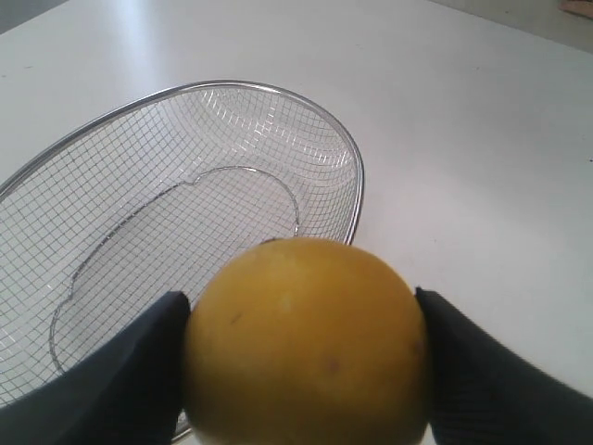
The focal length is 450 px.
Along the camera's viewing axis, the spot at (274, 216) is 37.7 centimetres out.
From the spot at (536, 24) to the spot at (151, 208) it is 58.3 centimetres.
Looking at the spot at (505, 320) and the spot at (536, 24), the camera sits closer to the spot at (505, 320).
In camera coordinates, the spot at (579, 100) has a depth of 51.7 centimetres.
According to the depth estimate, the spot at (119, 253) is 34.6 centimetres from the camera.
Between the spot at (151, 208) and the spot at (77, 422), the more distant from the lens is the spot at (151, 208).
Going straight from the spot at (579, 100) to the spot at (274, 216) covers 38.5 centimetres.
